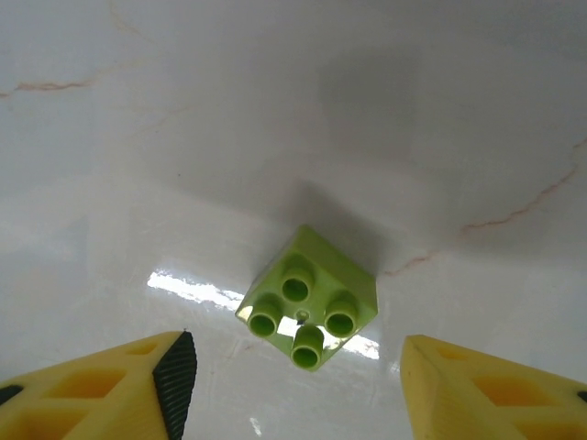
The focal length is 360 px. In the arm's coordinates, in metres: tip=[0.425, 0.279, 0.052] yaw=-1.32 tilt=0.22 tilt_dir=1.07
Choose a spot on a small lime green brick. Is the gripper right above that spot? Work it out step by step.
Small lime green brick: pixel (313, 298)
Where the gripper would land: (305, 315)
Offset right in the picture ≈ 0.002 m
Offset up in the picture ≈ 0.007 m
Picture right, in the arm's axes = (cos(yaw), sin(yaw)) = (cos(-1.32), sin(-1.32)) = (0.248, -0.969)
Picture up, in the arm's axes = (-sin(yaw), cos(yaw)) = (0.969, 0.248)
Move = offset right × picture right + offset up × picture up = 0.002 × (0.248, -0.969) + 0.007 × (0.969, 0.248) = (0.007, 0.000) m
New position = tip + move = (0.425, 0.279) + (0.007, 0.000) = (0.432, 0.279) m
Distance to move = √(0.007² + 0.000²) = 0.007 m
Lined up (within 0.02 m)? 0.007 < 0.02, so yes
